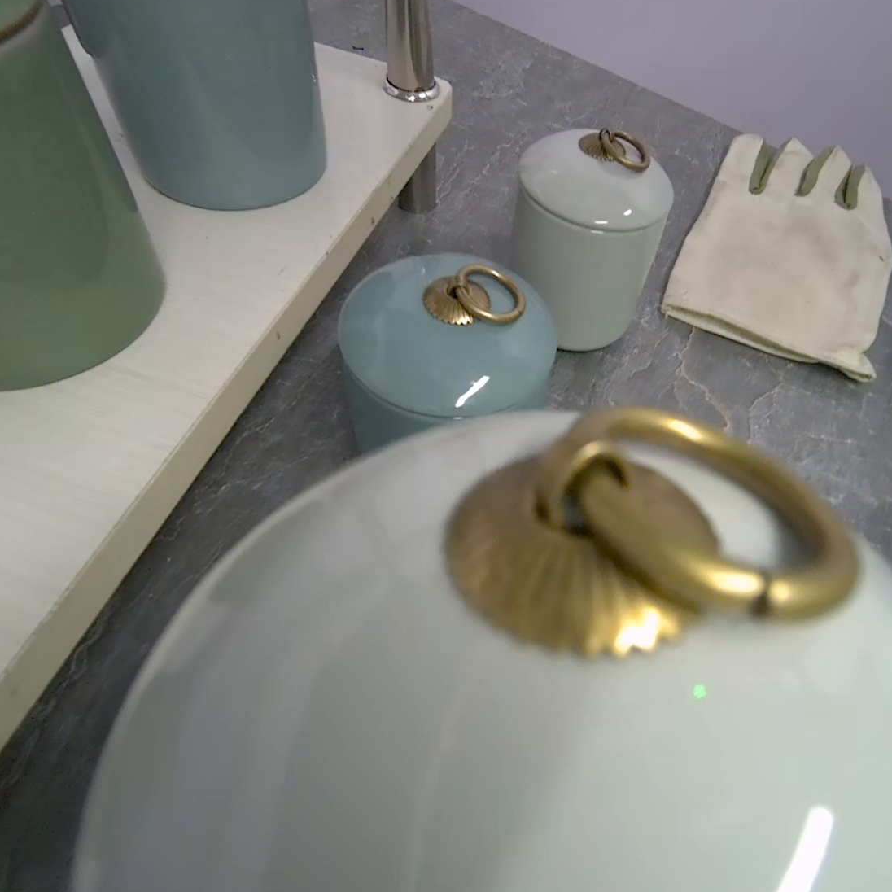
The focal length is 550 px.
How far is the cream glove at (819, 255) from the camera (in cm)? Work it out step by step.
True size ≈ 13.3 cm
Opposite edges: (698, 217), (890, 277)
Apparent size = √((890 - 698)² + (277 - 217)²) = 201 px
Depth = focal length · true size / apparent size = 550 · 13.3 / 201 = 36.4 cm
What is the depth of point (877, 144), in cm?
48.9
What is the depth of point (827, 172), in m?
0.444
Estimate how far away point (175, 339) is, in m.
0.185
